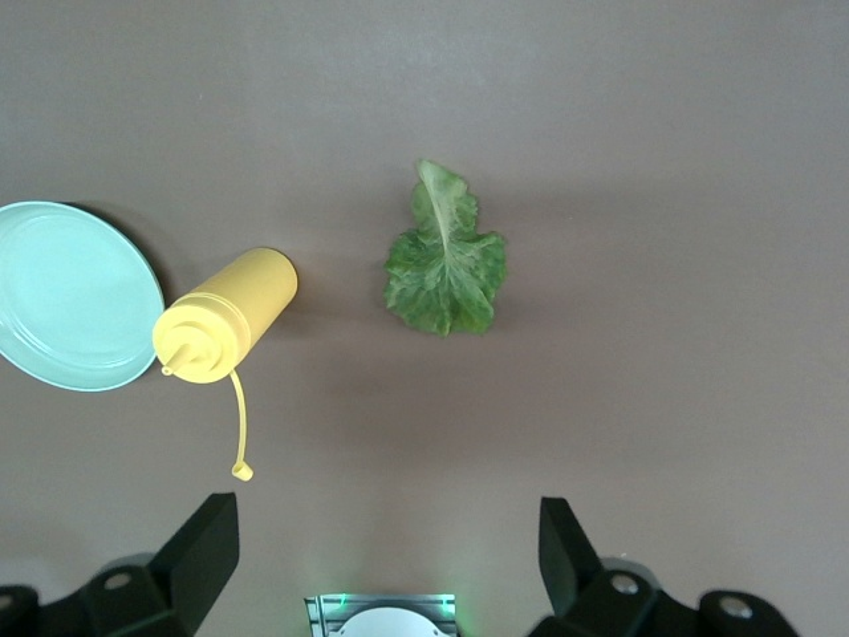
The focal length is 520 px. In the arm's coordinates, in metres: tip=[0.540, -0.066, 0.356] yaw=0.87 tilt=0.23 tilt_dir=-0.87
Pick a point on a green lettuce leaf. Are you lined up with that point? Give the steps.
Green lettuce leaf: pixel (446, 268)
Where the gripper would land: (426, 259)
Gap right in the picture ≈ 0.019 m
Gap up in the picture ≈ -0.007 m
Picture right, in the arm's axes = (cos(yaw), sin(yaw)) = (cos(0.87), sin(0.87)) = (0.645, 0.764)
Picture up, in the arm's axes = (-sin(yaw), cos(yaw)) = (-0.764, 0.645)
Move = gap right × picture right + gap up × picture up = 0.019 × (0.645, 0.764) + (-0.007) × (-0.764, 0.645) = (0.018, 0.010) m
Goal = tip + move = (0.540, -0.066) + (0.018, 0.010) = (0.558, -0.056) m
Length of the move = √(0.018² + 0.010²) = 0.021 m
Lined up (within 0.02 m)? 0.021 ≥ 0.02, so no
